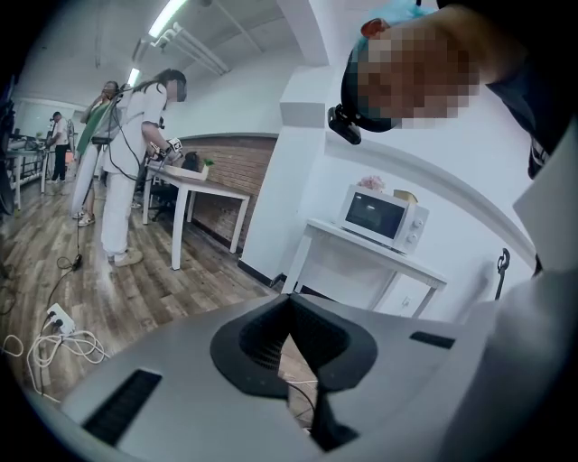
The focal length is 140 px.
Input: camera distance: the table at (195,187) less than the microwave at (378,216)? (Y/N)
Output: N
Input: need distance the table at (195,187) to the spot at (237,133)
Output: around 1.04 m
Input: Tell me the distance between the camera and the spot at (248,254).
Output: around 1.30 m
Input: Distance of the spot at (204,230) from the lens?
Output: around 1.87 m
